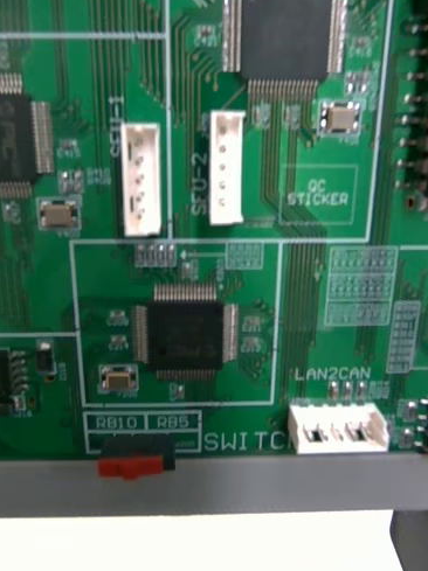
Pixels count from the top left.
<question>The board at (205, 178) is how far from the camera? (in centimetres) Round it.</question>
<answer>It's 5 cm away.</answer>
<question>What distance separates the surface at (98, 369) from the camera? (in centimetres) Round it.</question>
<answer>About 6 cm.</answer>
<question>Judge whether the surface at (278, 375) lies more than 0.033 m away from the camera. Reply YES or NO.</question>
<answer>YES</answer>
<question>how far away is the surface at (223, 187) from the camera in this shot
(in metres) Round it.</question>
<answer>Its depth is about 0.05 m.</answer>
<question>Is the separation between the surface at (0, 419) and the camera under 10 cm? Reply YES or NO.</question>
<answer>YES</answer>
